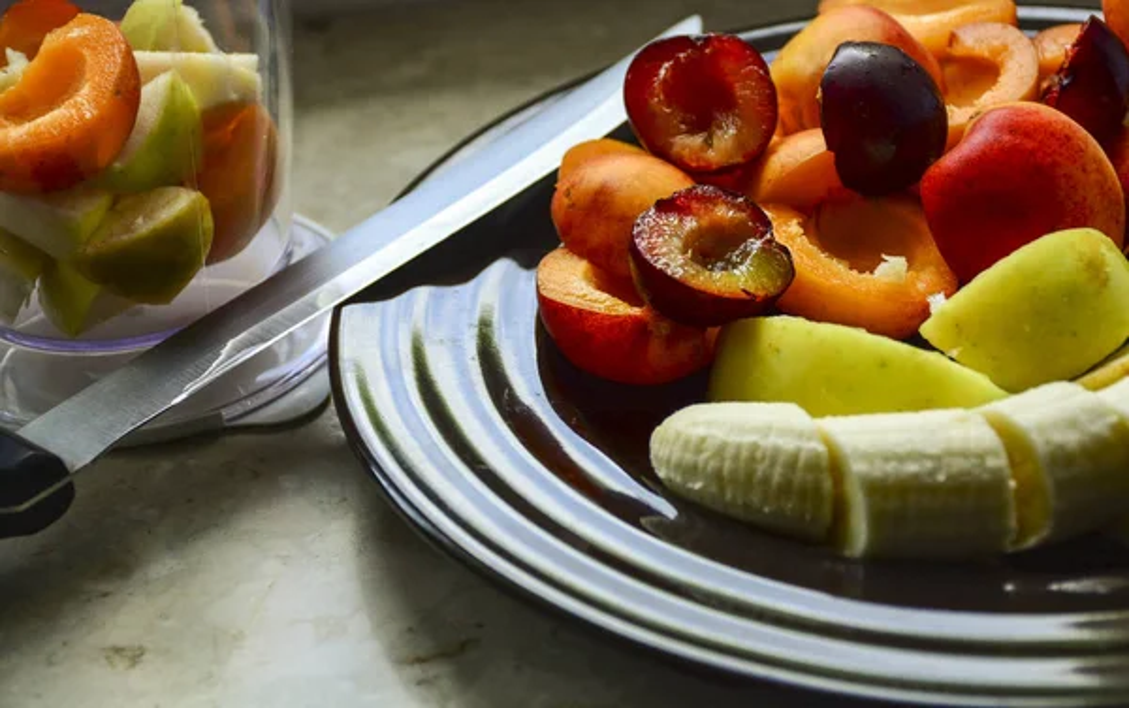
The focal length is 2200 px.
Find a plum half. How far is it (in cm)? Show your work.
Location: (708, 258)
Edges: (633, 241), (795, 275)
Span in the image = √((795 - 633)² + (275 - 241)²) = 166 px
Real span ≈ 4.1 cm
Distance from the camera = focal length × real span / span in the image = 2200 × 4.1 / 166 = 54.3 cm
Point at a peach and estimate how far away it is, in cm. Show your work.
Location: (1018, 187)
Edges: (926, 215), (1109, 160)
Span in the image = √((1109 - 926)² + (215 - 160)²) = 191 px
Real span ≈ 4.8 cm
Distance from the camera = focal length × real span / span in the image = 2200 × 4.8 / 191 = 55.3 cm
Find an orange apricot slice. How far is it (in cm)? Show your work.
Location: (862, 264)
Edges: (776, 238), (954, 289)
Span in the image = √((954 - 776)² + (289 - 238)²) = 185 px
Real span ≈ 4.8 cm
Distance from the camera = focal length × real span / span in the image = 2200 × 4.8 / 185 = 57.1 cm
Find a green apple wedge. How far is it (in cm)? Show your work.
Location: (838, 370)
Edges: (717, 354), (1003, 392)
Span in the image = √((1003 - 717)² + (392 - 354)²) = 289 px
Real span ≈ 6.8 cm
Distance from the camera = focal length × real span / span in the image = 2200 × 6.8 / 289 = 51.8 cm
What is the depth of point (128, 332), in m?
0.60
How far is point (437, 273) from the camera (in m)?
0.60
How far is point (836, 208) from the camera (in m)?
0.59
